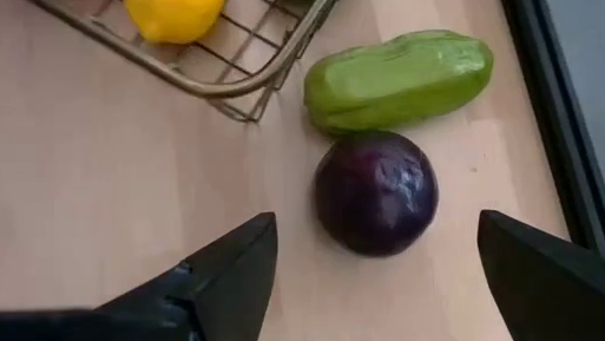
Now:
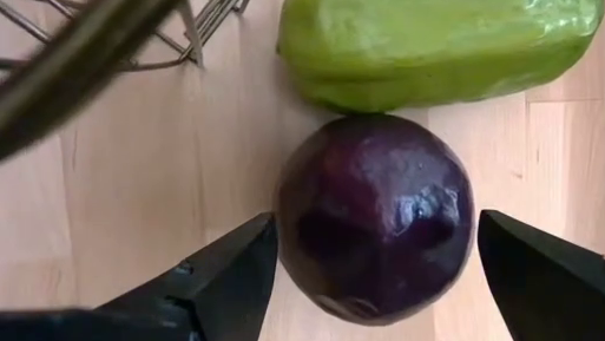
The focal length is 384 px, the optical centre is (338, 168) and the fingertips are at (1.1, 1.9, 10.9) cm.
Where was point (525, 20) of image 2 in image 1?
[441, 66]
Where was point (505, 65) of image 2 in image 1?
[437, 92]
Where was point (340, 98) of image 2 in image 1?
[342, 123]
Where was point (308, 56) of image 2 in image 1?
[322, 99]
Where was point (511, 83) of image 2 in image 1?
[447, 104]
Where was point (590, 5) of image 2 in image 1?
[478, 54]
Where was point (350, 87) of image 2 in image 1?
[348, 114]
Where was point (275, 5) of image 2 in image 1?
[297, 83]
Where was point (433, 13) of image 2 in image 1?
[387, 68]
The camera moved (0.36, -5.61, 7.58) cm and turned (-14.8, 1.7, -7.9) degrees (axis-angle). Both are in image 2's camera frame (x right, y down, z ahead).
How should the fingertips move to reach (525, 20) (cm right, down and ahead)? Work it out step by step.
Same point in image 1: (441, 66)
Lens distortion: small
Without the rotation = (441, 66) rotated by (14.8, -1.7, 7.9) degrees = (461, -32)
Parallax in x = 461 - 525 = -64 px
Pixels from centre = 461 - 338 = 123 px
Depth = (focal length * move right - pixels from centre * move ahead) / parallax = (384 * 0.36 - 123 * 7.58) / (-64) = (138.24 - 932.34) / (-64) = -794.1 / (-64) = 12.4 cm
Right of the camera = (x - centre x) * depth / focal length = (525 - 338) * 12.4 / 384 = 6.0 cm
Down from the camera = (y - centre y) * depth / focal length = (20 - 168) * 12.4 / 384 = -4.8 cm
From the fingertips = (right, down, depth) - fingertips = (6.0, -4.8, 12.4) - (1.1, 1.9, 10.9) = (4.9, -6.7, 1.5) cm
Between the fingers? no
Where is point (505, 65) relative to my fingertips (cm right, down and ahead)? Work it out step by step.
Same point in image 1: (437, 92)
Lens distortion: small
Without the rotation = (437, 92) rotated by (14.8, -1.7, 7.9) degrees = (450, -2)
Parallax in y = -2 - 65 = -67 px
Pixels from centre = -2 - 168 = -170 px
Depth = (focal length * move down - pixels from centre * move ahead) / parallax = (384 * (-5.61) - (-170) * 7.58) / (-67) = (-2154.24 - (-1288.6)) / (-67) = -865.64 / (-67) = 12.9 cm
Right of the camera = (x - centre x) * depth / focal length = (505 - 338) * 12.9 / 384 = 5.6 cm
Down from the camera = (y - centre y) * depth / focal length = (65 - 168) * 12.9 / 384 = -3.5 cm
From the fingertips = (right, down, depth) - fingertips = (5.6, -3.5, 12.9) - (1.1, 1.9, 10.9) = (4.5, -5.4, 2.0) cm
Between the fingers? no
